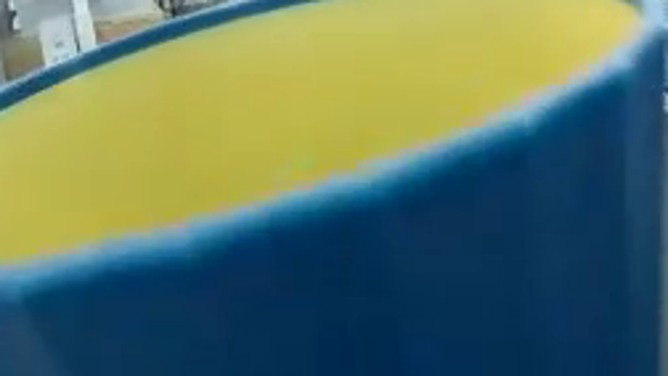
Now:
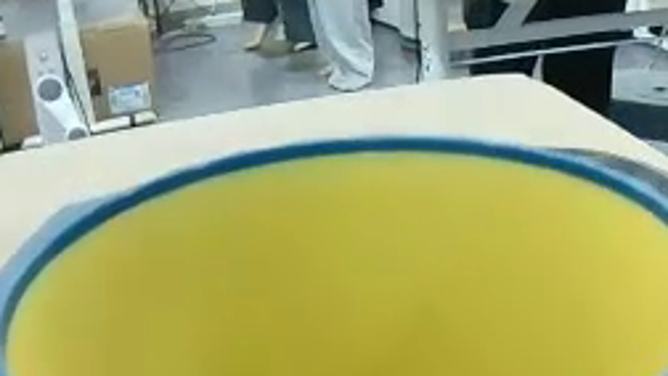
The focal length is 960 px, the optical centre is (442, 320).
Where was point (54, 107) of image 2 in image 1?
hidden
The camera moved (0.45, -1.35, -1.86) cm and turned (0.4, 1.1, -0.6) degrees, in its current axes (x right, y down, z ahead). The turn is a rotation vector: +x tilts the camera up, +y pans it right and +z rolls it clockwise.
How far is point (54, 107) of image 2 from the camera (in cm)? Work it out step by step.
Match in image 1: hidden, so can't triangulate
Estimated depth ≈ 123.3 cm
